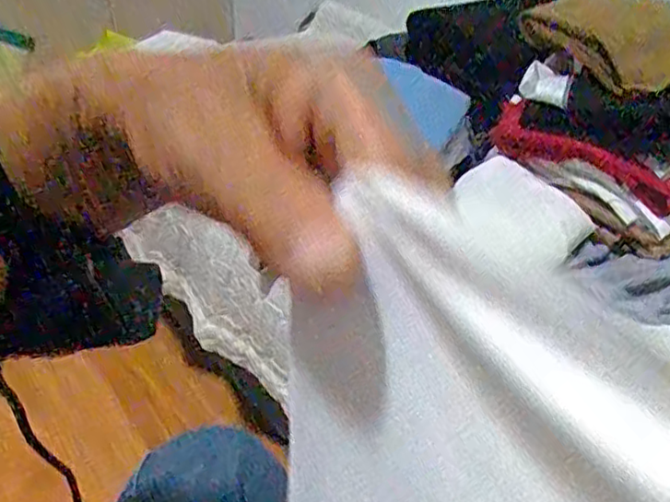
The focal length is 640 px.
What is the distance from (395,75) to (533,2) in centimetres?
18.5

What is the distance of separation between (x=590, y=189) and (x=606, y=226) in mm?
47

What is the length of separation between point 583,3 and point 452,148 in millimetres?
221

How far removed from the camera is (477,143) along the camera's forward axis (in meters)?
0.81

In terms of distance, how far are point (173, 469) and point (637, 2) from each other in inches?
24.75

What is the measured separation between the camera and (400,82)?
0.78 m

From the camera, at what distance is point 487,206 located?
741mm

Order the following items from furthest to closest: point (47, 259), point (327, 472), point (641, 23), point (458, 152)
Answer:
point (458, 152), point (641, 23), point (47, 259), point (327, 472)

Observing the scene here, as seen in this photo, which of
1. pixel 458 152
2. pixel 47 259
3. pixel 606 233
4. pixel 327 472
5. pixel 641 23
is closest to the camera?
pixel 327 472

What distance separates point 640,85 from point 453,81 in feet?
0.72

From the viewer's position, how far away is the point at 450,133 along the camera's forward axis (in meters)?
0.81

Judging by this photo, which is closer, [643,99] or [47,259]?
[47,259]

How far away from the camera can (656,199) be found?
0.70 m

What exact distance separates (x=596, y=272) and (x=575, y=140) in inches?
6.21

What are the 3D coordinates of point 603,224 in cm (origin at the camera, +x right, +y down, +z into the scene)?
(31.5, -3.1, 73.7)

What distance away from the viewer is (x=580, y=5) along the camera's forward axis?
2.298ft

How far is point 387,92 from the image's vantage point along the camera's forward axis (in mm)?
785

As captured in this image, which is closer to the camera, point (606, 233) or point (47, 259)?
point (47, 259)

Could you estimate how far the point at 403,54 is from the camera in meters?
0.78

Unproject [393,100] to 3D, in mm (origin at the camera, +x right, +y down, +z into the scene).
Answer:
(72, -185, 795)

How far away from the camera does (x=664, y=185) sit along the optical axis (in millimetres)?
691

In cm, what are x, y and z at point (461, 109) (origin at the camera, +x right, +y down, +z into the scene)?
(15.9, -17.8, 80.2)

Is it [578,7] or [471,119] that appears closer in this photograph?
[578,7]
